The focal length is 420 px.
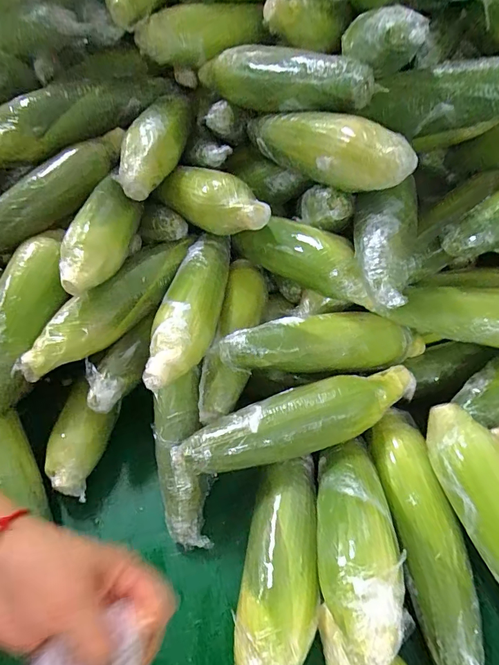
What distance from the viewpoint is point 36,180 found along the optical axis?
464 mm

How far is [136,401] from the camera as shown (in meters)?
0.73

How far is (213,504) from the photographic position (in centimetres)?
42.9

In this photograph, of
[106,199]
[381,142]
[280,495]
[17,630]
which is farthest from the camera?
[106,199]

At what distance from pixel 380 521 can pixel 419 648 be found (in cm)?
13.9

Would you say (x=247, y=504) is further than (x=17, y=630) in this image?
Yes

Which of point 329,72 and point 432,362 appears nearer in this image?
point 329,72

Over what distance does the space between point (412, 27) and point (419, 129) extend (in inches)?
4.19

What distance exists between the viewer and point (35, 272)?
0.45 m

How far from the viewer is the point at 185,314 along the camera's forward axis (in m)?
0.39

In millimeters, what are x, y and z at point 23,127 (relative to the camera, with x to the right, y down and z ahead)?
(-254, -231, 470)

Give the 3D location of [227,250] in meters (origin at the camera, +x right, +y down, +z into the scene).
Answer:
(-0.026, -0.098, 0.499)

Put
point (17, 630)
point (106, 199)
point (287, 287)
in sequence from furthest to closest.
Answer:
point (287, 287)
point (106, 199)
point (17, 630)

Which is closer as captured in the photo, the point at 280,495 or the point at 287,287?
the point at 280,495

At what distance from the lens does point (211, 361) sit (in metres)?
0.42

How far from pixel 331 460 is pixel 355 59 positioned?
0.39 metres

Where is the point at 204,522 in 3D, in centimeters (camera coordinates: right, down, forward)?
(-4.6, 19.3, 42.4)

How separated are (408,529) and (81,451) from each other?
1.097 ft

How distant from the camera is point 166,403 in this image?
42.6 cm

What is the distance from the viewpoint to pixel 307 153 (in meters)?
0.42

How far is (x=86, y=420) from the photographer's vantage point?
458 millimetres

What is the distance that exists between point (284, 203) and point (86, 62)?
304 millimetres

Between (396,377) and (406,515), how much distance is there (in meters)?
0.13
